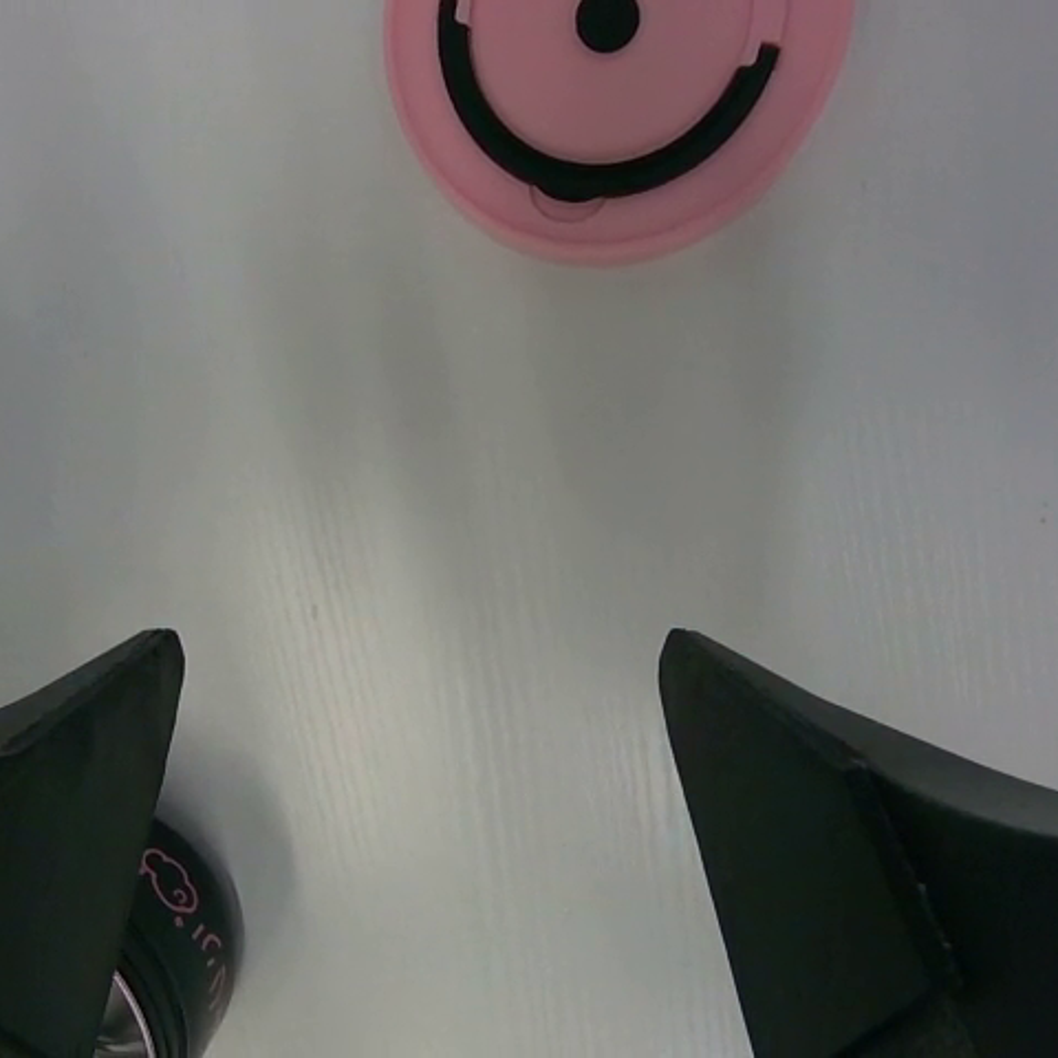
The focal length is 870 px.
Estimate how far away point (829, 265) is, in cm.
24.1
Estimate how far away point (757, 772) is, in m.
0.107
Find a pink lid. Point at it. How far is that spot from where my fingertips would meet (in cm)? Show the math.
Where the fingertips would meet: pixel (417, 651), depth ~ 14.9 cm
Pink lid: pixel (602, 131), depth ~ 23.1 cm
Forward = object depth - fingertip depth = 23.1 - 14.9 = 8.2 cm
Right of the fingertips ~ 4.9 cm
Down from the fingertips ~ -12.9 cm
Distance = sqrt(forward**2 + right**2 + down**2) = sqrt(8.2**2 + 4.9**2 + (-12.9)**2) = 16.1 cm
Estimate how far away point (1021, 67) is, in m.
0.223
